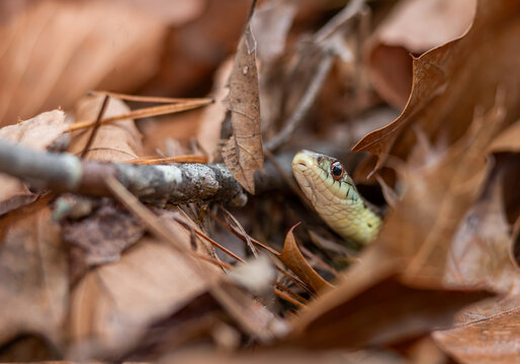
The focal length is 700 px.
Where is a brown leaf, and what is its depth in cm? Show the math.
Pixel: (375, 307)
Opposite edges: (292, 322), (485, 293)
Size in pixels = √((485 - 292)² + (322 - 293)²) = 195 px
Real size ≈ 4.6 cm
Distance = focal length × real size / size in pixels = 700 × 4.6 / 195 = 16.5 cm
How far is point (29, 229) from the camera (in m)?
0.178
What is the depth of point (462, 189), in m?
0.170
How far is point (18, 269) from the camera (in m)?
0.172
